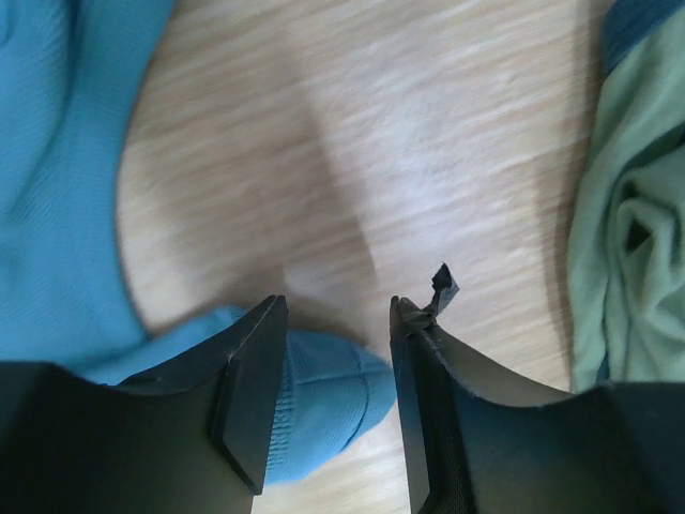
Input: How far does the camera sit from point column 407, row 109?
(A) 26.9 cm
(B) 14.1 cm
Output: (B) 14.1 cm
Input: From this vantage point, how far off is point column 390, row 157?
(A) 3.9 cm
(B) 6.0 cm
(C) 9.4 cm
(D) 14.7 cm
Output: (D) 14.7 cm
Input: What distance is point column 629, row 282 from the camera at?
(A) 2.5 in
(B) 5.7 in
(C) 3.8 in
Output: (B) 5.7 in
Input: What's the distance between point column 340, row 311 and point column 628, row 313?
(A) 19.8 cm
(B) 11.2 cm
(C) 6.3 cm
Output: (B) 11.2 cm
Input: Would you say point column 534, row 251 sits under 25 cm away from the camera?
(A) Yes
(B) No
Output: (A) Yes
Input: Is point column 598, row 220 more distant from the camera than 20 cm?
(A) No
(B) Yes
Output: (A) No
